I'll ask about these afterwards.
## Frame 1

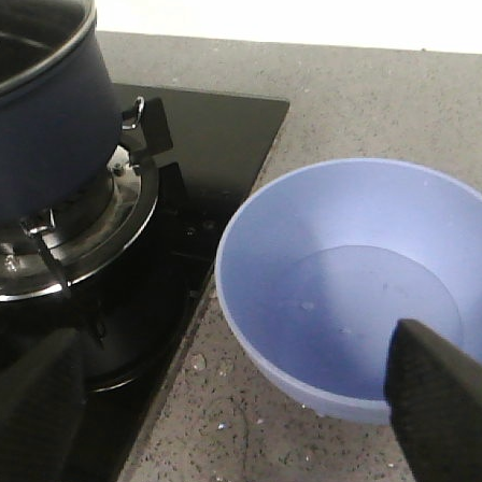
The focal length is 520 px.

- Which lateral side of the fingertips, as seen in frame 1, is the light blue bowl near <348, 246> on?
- Right
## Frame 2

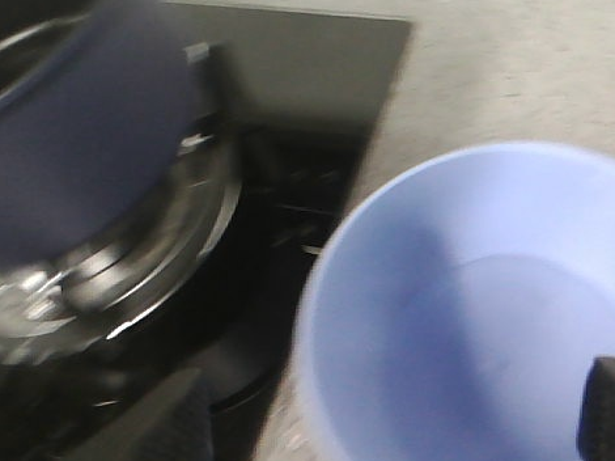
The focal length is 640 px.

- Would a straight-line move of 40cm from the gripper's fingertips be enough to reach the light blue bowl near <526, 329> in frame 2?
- Yes
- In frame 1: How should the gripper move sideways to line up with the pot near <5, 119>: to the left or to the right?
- Left
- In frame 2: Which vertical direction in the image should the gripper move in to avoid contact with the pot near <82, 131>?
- Down
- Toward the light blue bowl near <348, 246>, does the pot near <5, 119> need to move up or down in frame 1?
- Down
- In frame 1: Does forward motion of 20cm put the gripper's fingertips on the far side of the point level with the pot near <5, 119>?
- Yes
